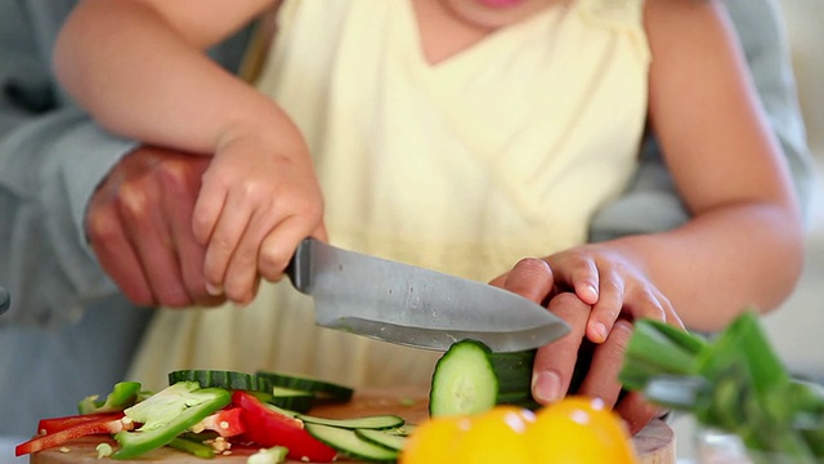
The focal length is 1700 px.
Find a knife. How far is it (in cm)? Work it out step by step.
Location: (415, 303)
Edges: (286, 272), (564, 334)
Apparent size = sqrt((564 - 286)^2 + (334 - 272)^2) = 285 px
Physical size ≈ 18.1 cm
Depth = focal length * physical size / apparent size = 1700 * 18.1 / 285 = 108.0 cm
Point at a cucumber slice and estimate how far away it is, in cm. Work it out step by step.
Location: (357, 422)
Edges: (296, 416), (404, 422)
Apparent size = sqrt((404 - 296)^2 + (422 - 416)^2) = 108 px
Physical size ≈ 6.5 cm
Depth = focal length * physical size / apparent size = 1700 * 6.5 / 108 = 102.3 cm
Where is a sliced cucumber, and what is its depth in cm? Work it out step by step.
Location: (480, 379)
Edges: (431, 387), (531, 373)
Apparent size = sqrt((531 - 431)^2 + (387 - 373)^2) = 101 px
Physical size ≈ 5.7 cm
Depth = focal length * physical size / apparent size = 1700 * 5.7 / 101 = 95.9 cm
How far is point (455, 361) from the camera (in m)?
0.967
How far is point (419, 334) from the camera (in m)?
1.078
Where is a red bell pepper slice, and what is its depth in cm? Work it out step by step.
Location: (74, 432)
Edges: (14, 449), (130, 423)
Apparent size = sqrt((130 - 14)^2 + (449 - 423)^2) = 119 px
Physical size ≈ 7.1 cm
Depth = focal length * physical size / apparent size = 1700 * 7.1 / 119 = 101.4 cm
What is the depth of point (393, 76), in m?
1.401
